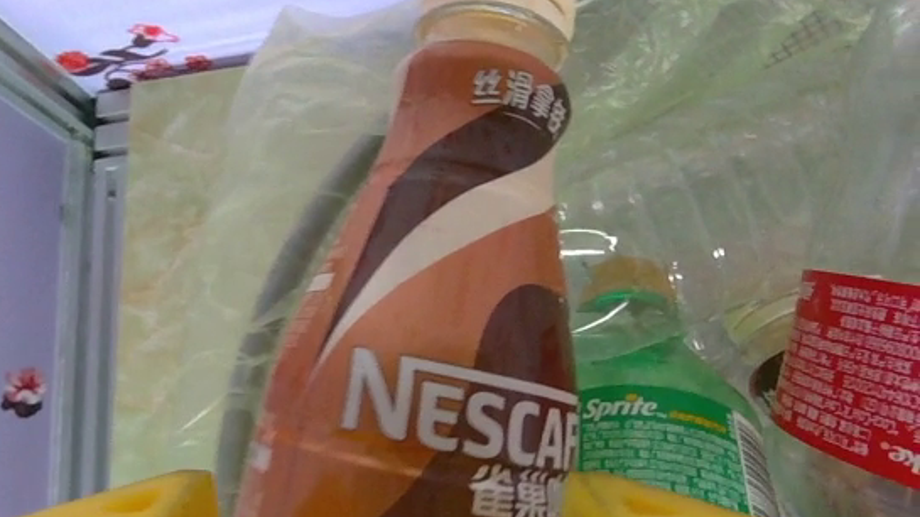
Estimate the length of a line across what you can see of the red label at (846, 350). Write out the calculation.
Actual span ≈ 3.3 cm
Endpoints: (846, 272), (846, 463)
Span in pixels = 463 - 272 = 191 px
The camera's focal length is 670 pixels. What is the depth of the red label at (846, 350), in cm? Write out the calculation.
Distance from the camera = focal length · actual span / span in pixels = 670 · 3.3 / 191 = 11.6 cm
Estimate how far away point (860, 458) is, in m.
0.11
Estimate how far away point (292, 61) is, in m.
0.16
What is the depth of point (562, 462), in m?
0.10
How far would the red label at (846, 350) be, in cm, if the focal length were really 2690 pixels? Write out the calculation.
Distance from the camera = focal length · actual span / span in pixels = 2690 · 3.3 / 191 = 46.5 cm
